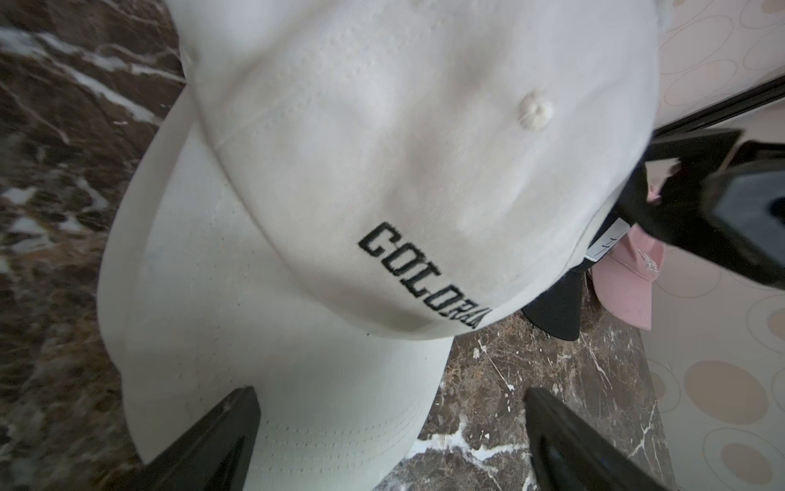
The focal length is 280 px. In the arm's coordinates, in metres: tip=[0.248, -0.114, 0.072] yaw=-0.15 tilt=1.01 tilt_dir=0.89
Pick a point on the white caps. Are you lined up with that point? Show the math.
White caps: pixel (382, 169)
Spot straight below the gripper: (311, 385)
Gap right in the picture ≈ -0.026 m, after correcting for the viewing angle (in raw pixels, the point is right of the landing spot)
Gap up in the picture ≈ 0.062 m
Picture right, in the arm's axes = (cos(yaw), sin(yaw)) = (cos(-0.15), sin(-0.15)) = (0.989, -0.149)
Picture up, in the arm's axes = (-sin(yaw), cos(yaw)) = (0.149, 0.989)
Move = gap right × picture right + gap up × picture up = -0.026 × (0.989, -0.149) + 0.062 × (0.149, 0.989) = (-0.016, 0.065) m
Target = tip + move = (0.248, -0.114) + (-0.016, 0.065) = (0.232, -0.049) m
Distance to move = √((-0.016)² + 0.065²) = 0.067 m
Lined up (within 0.02 m)? 0.067 ≥ 0.02, so no
